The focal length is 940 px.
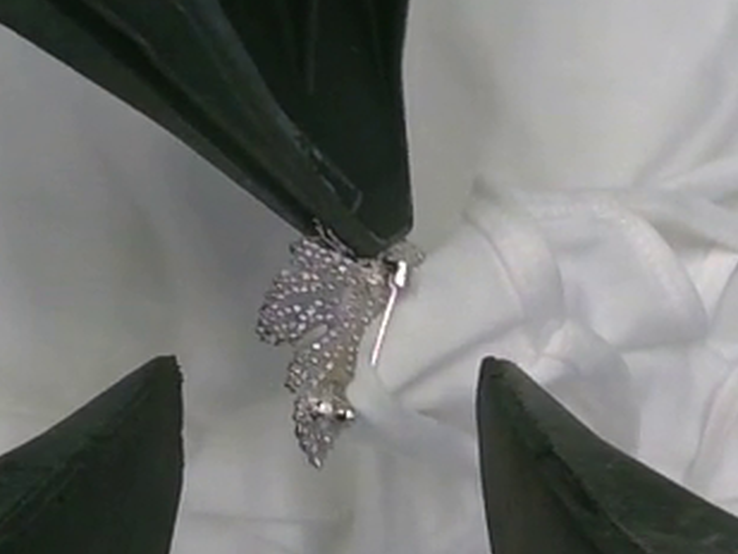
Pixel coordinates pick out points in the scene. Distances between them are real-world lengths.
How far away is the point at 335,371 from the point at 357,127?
0.126 feet

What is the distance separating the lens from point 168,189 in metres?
0.24

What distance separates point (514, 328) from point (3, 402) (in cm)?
13.6

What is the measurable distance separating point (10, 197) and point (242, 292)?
6.2 centimetres

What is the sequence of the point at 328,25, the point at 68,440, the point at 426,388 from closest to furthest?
1. the point at 68,440
2. the point at 328,25
3. the point at 426,388

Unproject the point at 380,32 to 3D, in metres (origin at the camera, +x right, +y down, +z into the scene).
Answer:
(0.002, -0.038, 0.145)

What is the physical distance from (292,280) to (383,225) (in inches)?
0.70

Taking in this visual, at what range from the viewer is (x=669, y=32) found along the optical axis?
0.25 metres

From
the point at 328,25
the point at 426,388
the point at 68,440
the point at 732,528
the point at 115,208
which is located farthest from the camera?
the point at 115,208

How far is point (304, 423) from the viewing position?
149 mm

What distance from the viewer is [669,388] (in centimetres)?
25.3

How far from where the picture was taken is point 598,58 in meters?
0.25

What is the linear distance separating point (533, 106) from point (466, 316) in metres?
0.11

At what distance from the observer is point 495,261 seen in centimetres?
16.2

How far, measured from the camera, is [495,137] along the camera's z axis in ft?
0.81

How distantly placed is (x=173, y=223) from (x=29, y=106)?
45 millimetres

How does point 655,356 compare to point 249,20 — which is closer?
point 249,20

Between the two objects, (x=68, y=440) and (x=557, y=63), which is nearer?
(x=68, y=440)

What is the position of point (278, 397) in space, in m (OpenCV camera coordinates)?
(-0.023, 0.031, 0.240)

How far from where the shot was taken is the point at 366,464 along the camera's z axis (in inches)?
9.52

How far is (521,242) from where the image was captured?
0.16 metres

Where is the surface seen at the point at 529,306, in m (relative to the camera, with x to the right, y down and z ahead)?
(0.028, 0.005, 0.164)

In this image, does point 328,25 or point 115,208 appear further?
point 115,208
